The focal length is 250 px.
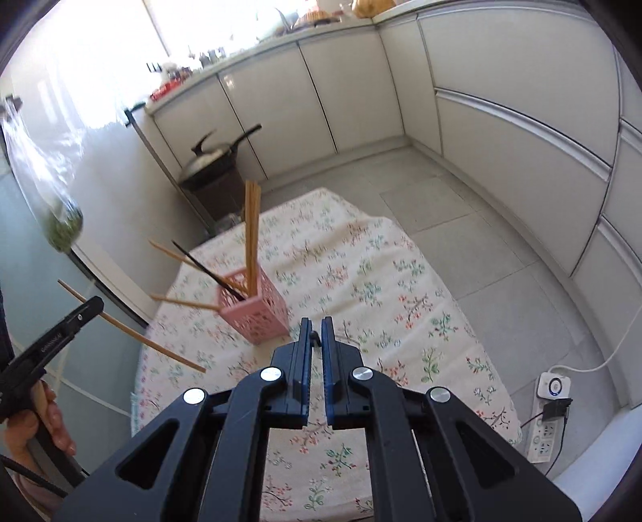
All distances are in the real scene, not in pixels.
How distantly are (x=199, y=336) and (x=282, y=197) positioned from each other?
97.0 cm

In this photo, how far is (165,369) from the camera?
394 mm

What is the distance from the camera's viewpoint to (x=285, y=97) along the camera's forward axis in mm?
976

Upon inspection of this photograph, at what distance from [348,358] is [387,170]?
1204 millimetres

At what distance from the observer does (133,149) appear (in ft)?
2.42

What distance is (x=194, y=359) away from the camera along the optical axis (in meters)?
0.39

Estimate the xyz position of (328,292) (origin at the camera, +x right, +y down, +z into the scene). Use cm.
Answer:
(1.8, 4.4, 40.4)

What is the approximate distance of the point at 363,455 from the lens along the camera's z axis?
0.724 feet

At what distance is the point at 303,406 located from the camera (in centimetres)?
6.9

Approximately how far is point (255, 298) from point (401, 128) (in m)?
1.28

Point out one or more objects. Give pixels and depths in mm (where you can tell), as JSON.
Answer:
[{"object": "cloth", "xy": [381, 281], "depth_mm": 384}, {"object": "basket", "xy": [256, 317], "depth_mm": 334}, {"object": "power strip", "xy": [548, 425]}]

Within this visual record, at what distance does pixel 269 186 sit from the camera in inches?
51.79

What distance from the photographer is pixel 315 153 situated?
1.22 metres

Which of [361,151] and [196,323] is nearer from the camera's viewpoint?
[196,323]

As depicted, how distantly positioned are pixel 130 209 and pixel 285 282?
0.70 metres

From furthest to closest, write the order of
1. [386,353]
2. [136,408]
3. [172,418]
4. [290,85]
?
1. [290,85]
2. [136,408]
3. [386,353]
4. [172,418]

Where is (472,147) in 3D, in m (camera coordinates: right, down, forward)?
(0.539, -0.411, 0.662)

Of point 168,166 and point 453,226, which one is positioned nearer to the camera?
point 453,226
